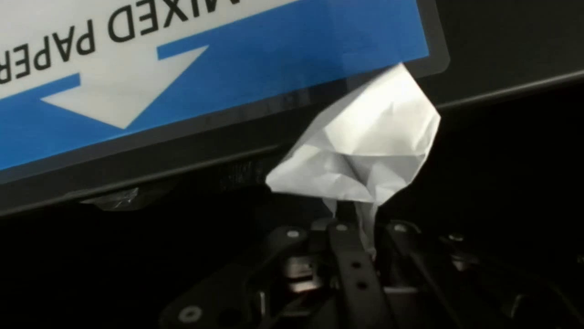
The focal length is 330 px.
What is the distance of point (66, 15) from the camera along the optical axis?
0.178m

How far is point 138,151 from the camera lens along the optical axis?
16.4cm

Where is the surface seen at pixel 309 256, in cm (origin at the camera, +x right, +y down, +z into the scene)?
(0.6, 3.1, 11.6)

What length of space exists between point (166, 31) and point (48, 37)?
2.84 inches

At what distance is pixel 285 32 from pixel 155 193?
31.1 cm

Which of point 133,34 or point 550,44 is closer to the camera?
point 550,44

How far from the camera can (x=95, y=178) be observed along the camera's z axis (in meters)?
0.169

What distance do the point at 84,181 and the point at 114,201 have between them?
202mm

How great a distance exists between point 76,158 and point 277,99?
0.110 meters

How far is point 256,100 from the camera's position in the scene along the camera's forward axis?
0.151 m

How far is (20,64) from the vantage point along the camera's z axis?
0.184m

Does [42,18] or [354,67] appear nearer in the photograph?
[354,67]

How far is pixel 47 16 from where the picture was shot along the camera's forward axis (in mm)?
182

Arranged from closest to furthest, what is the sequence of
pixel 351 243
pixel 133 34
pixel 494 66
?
pixel 351 243 < pixel 494 66 < pixel 133 34

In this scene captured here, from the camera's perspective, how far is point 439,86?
136 millimetres

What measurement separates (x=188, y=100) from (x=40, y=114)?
0.288 ft

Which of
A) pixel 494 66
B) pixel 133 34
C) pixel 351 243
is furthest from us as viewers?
pixel 133 34

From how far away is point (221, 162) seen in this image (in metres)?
0.155

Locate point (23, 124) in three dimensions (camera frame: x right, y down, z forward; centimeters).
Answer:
(-14.6, -2.3, 18.2)

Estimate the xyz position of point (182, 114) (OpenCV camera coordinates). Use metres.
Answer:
(-0.052, -0.025, 0.159)

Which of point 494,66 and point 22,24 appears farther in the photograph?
point 22,24

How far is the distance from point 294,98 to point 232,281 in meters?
0.084

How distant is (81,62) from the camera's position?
0.174m
